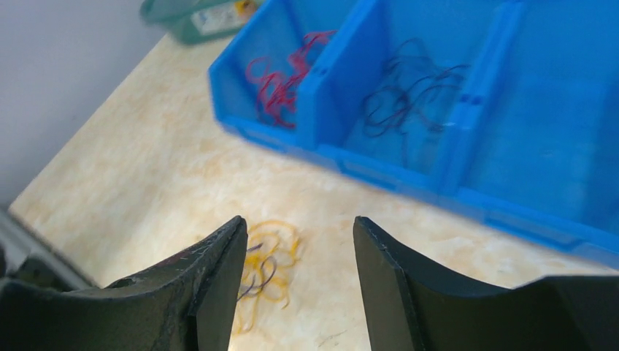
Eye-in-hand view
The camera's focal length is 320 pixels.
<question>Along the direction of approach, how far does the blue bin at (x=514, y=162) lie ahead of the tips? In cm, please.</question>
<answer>15.0</answer>
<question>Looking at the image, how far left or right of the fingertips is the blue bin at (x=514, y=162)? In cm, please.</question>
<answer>right by 22.7</answer>
